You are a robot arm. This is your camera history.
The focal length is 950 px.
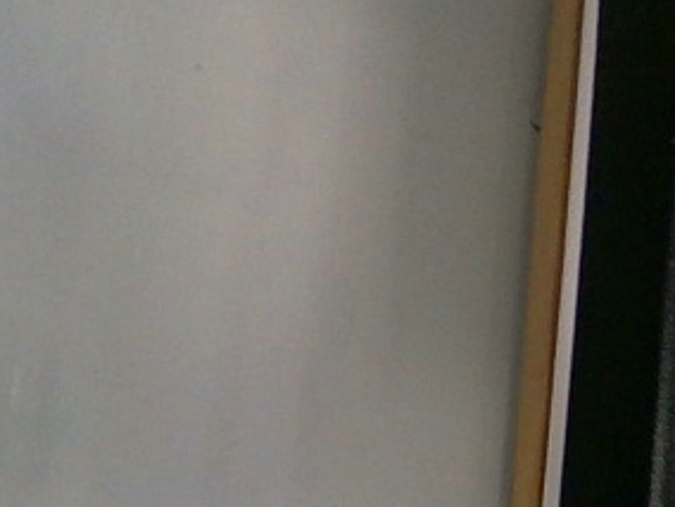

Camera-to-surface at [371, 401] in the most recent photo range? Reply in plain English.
That's 28.0 centimetres.
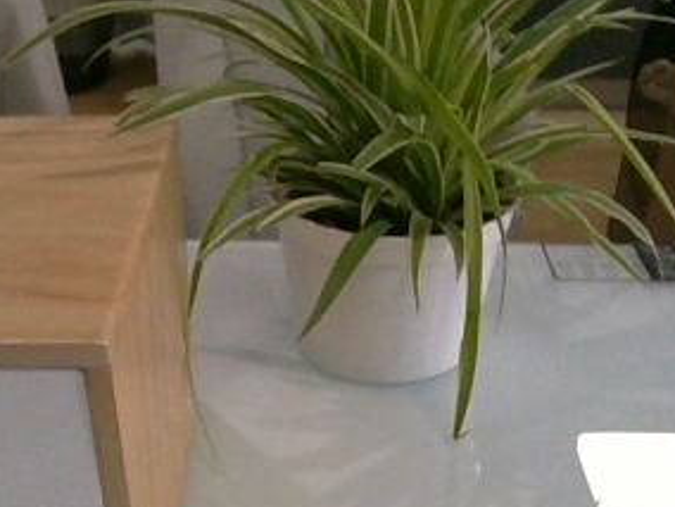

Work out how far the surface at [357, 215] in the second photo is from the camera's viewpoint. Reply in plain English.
Depth: 64.0 centimetres.
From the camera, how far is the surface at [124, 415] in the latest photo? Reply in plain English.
I'd say 39.3 centimetres.
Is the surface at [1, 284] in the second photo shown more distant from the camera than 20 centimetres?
yes
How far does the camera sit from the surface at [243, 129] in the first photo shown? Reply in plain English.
Roughly 26.4 centimetres.
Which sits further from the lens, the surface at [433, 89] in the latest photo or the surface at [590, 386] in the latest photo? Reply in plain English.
The surface at [590, 386] in the latest photo is further away.
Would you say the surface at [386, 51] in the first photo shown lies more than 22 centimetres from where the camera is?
yes
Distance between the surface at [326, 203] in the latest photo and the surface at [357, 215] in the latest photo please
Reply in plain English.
Estimated: 3.3 centimetres.
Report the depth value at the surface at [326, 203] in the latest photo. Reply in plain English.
Roughly 61.5 centimetres.
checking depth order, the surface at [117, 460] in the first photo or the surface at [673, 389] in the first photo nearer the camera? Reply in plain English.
The closer one is the surface at [673, 389] in the first photo.
